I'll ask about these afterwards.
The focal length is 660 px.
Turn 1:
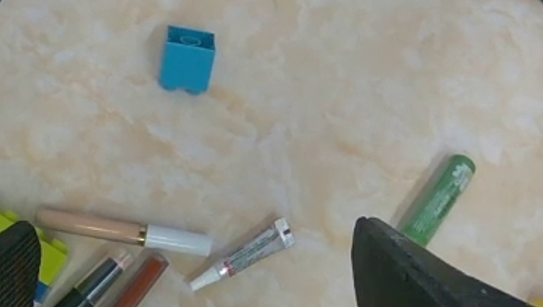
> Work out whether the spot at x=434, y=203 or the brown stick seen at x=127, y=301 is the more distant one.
the spot at x=434, y=203
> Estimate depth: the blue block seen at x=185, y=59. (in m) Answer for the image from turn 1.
0.400 meters
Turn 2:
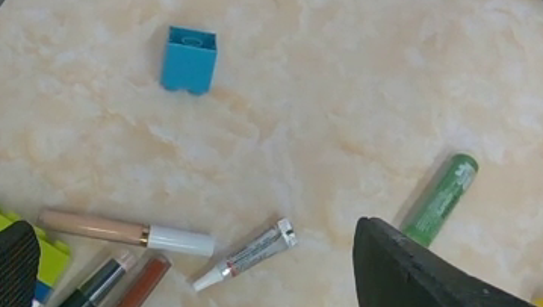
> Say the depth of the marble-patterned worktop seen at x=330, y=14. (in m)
0.462 meters
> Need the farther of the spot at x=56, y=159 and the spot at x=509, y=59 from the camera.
the spot at x=509, y=59
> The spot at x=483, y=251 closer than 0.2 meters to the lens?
no
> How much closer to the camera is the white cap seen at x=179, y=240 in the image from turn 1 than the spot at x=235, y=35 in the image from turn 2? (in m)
0.058 meters
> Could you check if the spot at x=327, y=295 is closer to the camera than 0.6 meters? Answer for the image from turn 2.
yes
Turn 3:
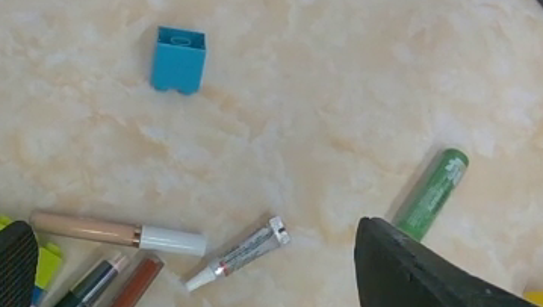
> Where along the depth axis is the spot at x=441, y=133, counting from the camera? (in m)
0.458 meters
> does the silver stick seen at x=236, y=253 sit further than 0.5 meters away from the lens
no
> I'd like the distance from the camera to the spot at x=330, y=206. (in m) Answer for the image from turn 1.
0.426 meters
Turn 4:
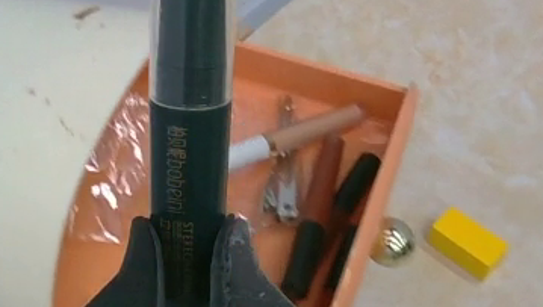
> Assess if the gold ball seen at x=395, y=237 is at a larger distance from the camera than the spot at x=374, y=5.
no
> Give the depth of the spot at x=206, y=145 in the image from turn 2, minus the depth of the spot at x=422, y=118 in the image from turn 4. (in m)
-0.183 meters
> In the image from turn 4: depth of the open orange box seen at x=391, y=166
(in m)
0.290 meters
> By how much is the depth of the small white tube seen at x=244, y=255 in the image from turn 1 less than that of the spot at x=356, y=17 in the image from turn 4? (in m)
0.286 meters
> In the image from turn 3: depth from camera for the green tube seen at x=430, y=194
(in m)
0.430 meters
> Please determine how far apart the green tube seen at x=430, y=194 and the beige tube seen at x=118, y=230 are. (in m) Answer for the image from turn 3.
0.198 meters
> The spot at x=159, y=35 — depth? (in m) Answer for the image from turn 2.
0.428 meters
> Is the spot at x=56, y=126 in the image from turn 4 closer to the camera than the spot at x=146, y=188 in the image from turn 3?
yes
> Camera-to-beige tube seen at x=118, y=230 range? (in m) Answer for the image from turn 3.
0.378 meters
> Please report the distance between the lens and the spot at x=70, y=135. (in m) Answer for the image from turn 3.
0.398 meters
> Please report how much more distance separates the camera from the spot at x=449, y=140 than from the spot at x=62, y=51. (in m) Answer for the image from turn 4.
0.266 meters
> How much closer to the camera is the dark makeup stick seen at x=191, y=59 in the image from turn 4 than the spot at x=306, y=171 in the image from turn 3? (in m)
0.307 meters
